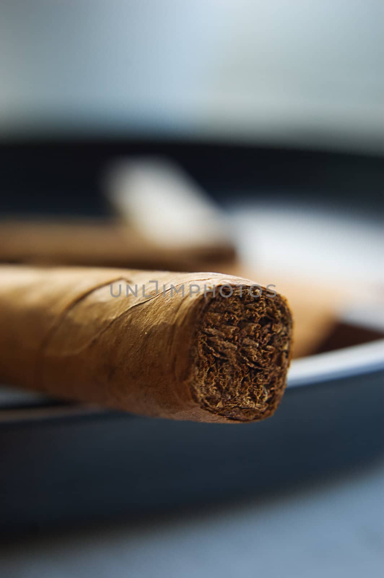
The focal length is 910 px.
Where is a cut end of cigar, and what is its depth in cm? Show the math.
Pixel: (242, 355)
Endpoints: (230, 419), (253, 296)
Apparent span = √((253 − 230)² + (419 − 296)²) = 125 px
Real span ≈ 1.7 cm
Distance from the camera = focal length × real span ÷ apparent span = 910 × 1.7 ÷ 125 = 12.4 cm
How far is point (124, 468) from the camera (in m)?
0.149
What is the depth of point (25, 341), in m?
0.147
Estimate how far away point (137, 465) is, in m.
0.149
